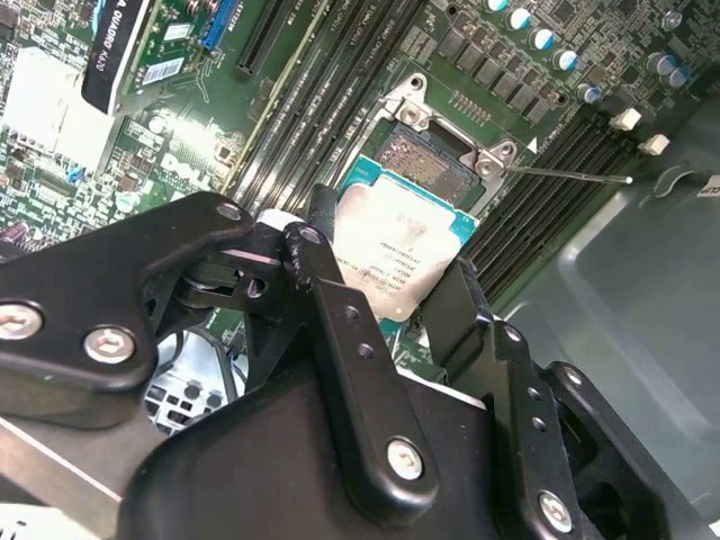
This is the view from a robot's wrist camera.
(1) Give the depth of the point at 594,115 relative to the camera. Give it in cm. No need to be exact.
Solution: 20
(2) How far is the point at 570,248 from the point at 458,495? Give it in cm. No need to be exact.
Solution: 21
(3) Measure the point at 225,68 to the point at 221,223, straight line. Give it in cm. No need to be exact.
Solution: 14
